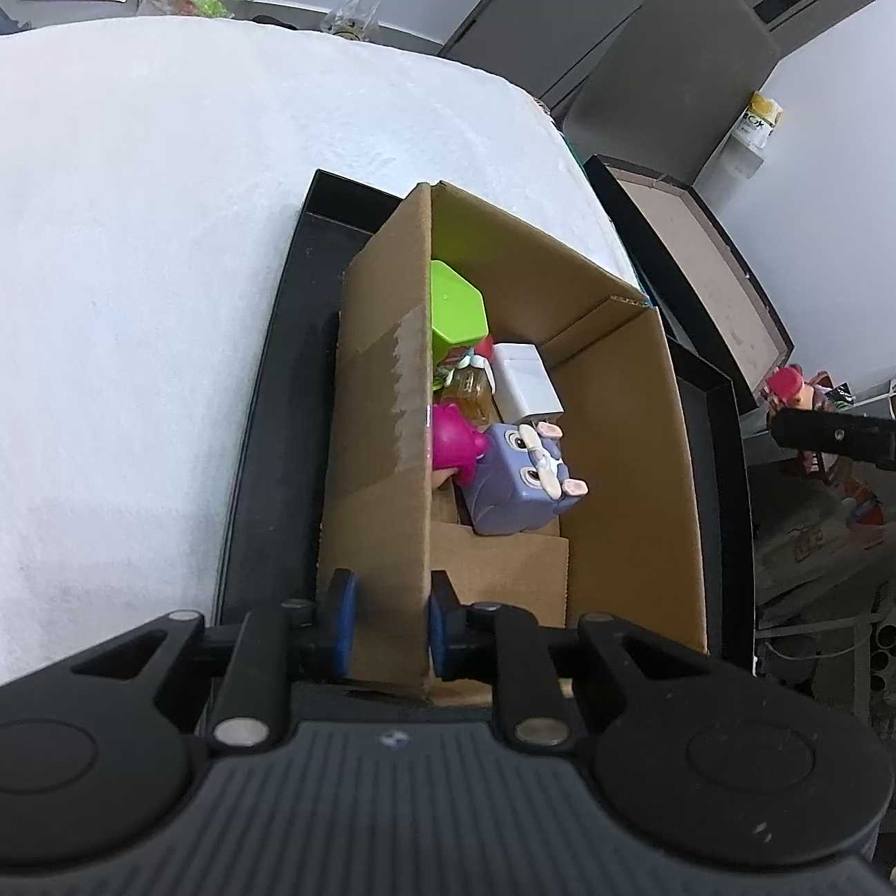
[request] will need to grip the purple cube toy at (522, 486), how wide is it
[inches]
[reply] About 2.1 inches.
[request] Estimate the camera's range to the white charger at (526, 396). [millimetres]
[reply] About 284 millimetres.
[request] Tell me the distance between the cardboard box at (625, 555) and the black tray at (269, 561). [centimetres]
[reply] About 17.8 centimetres.
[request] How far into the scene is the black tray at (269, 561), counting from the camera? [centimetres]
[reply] About 22.5 centimetres.
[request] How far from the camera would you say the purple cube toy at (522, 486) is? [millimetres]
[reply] About 235 millimetres.
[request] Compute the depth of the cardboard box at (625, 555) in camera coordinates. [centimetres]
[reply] About 24.6 centimetres.
